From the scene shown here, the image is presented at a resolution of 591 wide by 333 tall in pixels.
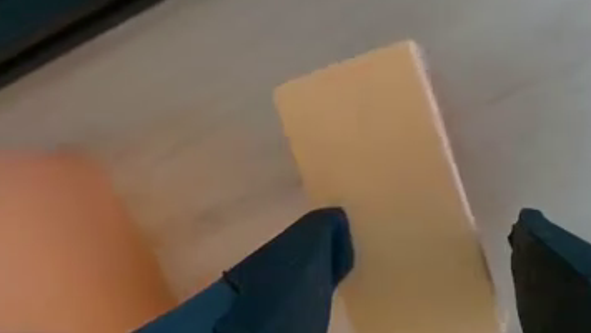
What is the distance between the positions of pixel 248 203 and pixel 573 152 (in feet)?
0.240

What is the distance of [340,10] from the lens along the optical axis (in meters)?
0.116

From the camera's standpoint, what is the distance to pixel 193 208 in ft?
0.426

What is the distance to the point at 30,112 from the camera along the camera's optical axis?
13.5cm

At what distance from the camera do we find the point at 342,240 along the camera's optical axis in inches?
4.01

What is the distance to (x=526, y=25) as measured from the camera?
0.108 metres

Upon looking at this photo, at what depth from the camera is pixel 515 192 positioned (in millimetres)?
113

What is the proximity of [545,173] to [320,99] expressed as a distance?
0.052 m

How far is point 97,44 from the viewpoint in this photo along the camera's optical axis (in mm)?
129

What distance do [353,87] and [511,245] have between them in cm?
4.5

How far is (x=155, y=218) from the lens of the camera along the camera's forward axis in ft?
0.436

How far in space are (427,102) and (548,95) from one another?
0.105ft

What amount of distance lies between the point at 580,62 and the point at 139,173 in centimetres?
10.2

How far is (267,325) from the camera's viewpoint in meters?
0.065

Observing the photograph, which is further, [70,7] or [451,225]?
[70,7]

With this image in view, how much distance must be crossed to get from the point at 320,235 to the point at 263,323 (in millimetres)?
31

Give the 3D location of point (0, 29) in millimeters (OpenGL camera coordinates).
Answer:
(-66, 31, -130)

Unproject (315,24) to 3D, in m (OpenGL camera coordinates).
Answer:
(0.005, 0.031, -0.118)

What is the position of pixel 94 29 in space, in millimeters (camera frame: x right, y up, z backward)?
(-46, 32, -130)

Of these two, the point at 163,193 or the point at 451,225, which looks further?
the point at 163,193

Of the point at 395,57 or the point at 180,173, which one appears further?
the point at 180,173
